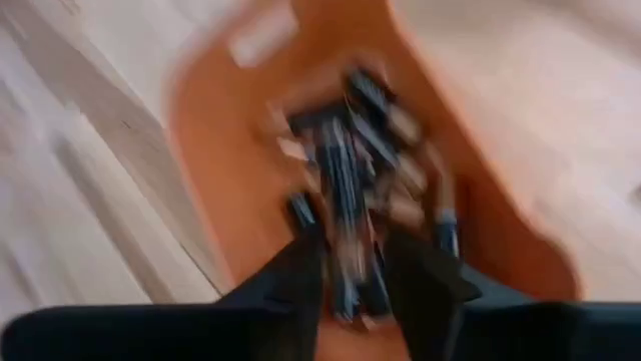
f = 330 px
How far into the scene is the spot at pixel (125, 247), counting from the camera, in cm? 22.0 cm.
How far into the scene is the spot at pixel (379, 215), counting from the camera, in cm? 14.4 cm.
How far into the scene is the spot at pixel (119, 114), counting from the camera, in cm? 23.1 cm.
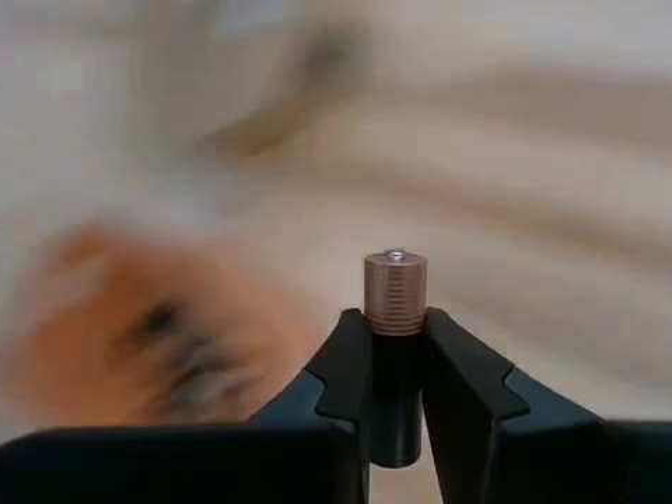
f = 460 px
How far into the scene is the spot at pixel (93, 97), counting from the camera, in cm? 29.8 cm.
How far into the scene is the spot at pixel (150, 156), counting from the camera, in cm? 27.4 cm.
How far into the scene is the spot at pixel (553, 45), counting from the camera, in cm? 18.8 cm.
